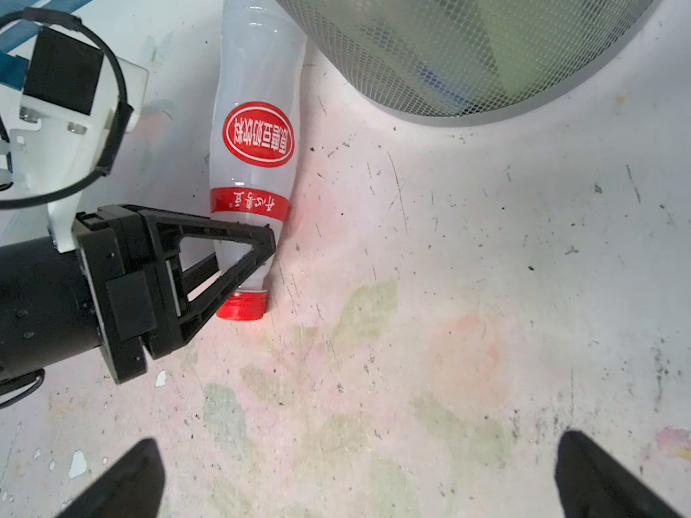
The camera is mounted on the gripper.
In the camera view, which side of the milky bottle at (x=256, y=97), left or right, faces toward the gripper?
Right.
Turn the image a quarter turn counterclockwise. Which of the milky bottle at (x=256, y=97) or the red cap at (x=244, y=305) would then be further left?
The milky bottle.
